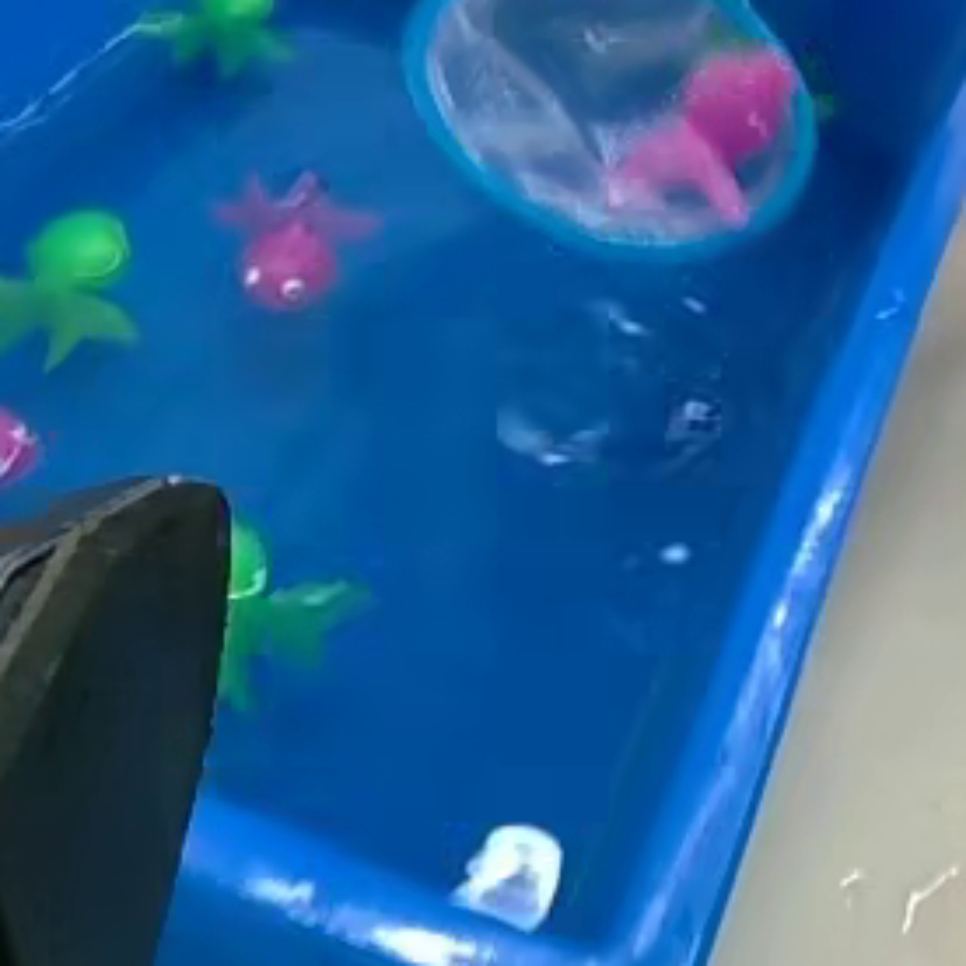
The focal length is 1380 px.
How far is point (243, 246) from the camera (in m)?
0.27
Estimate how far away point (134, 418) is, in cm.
23.8
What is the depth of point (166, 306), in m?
0.26
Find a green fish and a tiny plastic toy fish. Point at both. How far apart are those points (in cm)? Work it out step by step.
Green fish: pixel (75, 257), depth ≈ 24.7 cm
Tiny plastic toy fish: pixel (232, 5), depth ≈ 30.0 cm
Difference in the image plane ≈ 7.0 cm
Depth difference = 30.0 - 24.7 = 5.3 cm
Straight-line distance = sqrt(difference in the image plane^2 + depth difference^2) = sqrt(7.0^2 + 5.3^2) = 8.8 cm
